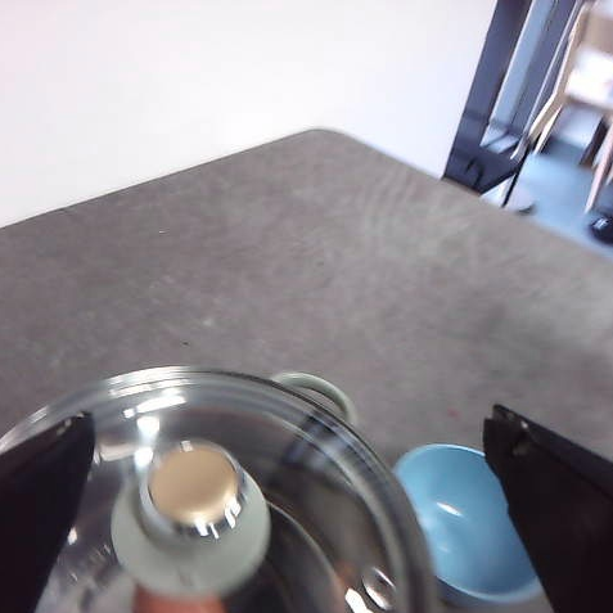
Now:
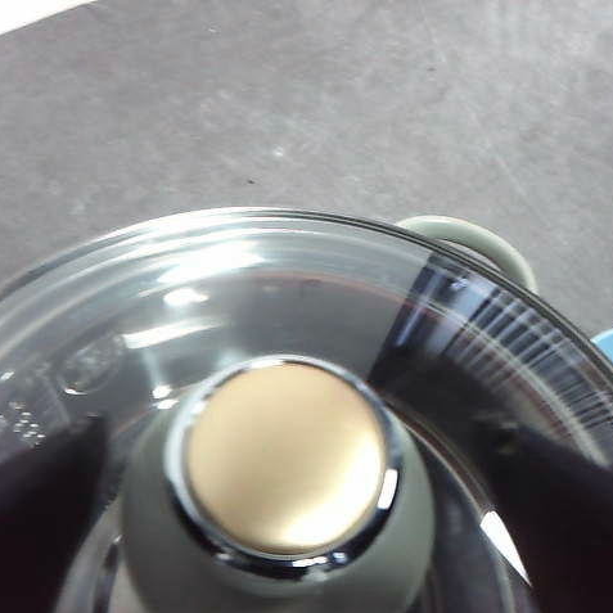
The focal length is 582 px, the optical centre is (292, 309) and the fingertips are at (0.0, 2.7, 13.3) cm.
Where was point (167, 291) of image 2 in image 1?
[128, 420]
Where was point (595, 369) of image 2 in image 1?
[376, 461]
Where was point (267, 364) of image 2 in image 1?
[193, 449]
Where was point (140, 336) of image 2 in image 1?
[112, 452]
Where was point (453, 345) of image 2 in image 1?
[300, 451]
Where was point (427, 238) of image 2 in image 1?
[288, 387]
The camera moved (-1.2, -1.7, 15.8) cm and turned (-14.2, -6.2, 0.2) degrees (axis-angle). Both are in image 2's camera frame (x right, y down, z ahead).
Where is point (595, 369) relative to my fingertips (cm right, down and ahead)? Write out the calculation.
Match in image 1: (376, 461)
Lens distortion: small
Without the rotation = (376, 461) rotated by (14.2, 6.2, -0.2) degrees = (438, 315)
Parallax in x = 438 - 595 = -157 px
Pixels from centre = 438 - 292 = 146 px
Depth = (focal length * move right - pixels from centre * move ahead) / parallax = (582 * (-1.2) - 146 * 15.8) / (-157) = (-698.4 - 2306.8) / (-157) = -3005.2 / (-157) = 19.1 cm
Right of the camera = (x - centre x) * depth / focal length = (595 - 292) * 19.1 / 582 = 9.9 cm
Down from the camera = (y - centre y) * depth / focal length = (369 - 309) * 19.1 / 582 = 2.0 cm
From the fingertips = (right, down, depth) - fingertips = (9.9, 2.0, 19.1) - (0.0, 2.7, 13.3) = (9.9, -0.7, 5.8) cm
If I closed now, would that point be between the fingertips? no
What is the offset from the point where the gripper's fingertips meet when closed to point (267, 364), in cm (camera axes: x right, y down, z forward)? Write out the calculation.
Match in image 1: (193, 449)
Lens distortion: small
Without the rotation = (193, 449) rotated by (14.2, 6.2, -0.2) degrees = (259, 301)
Parallax in y = 301 - 364 = -63 px
Pixels from centre = 301 - 309 = -8 px
Depth = (focal length * move down - pixels from centre * move ahead) / parallax = (582 * (-1.7) - (-8) * 15.8) / (-63) = (-989.4 - (-126.4)) / (-63) = -863 / (-63) = 13.7 cm
Right of the camera = (x - centre x) * depth / focal length = (267 - 292) * 13.7 / 582 = -0.6 cm
Down from the camera = (y - centre y) * depth / focal length = (364 - 309) * 13.7 / 582 = 1.3 cm
From the fingertips = (right, down, depth) - fingertips = (-0.6, 1.3, 13.7) - (0.0, 2.7, 13.3) = (-0.6, -1.4, 0.4) cm
If I closed now, would that point be between the fingertips? maybe
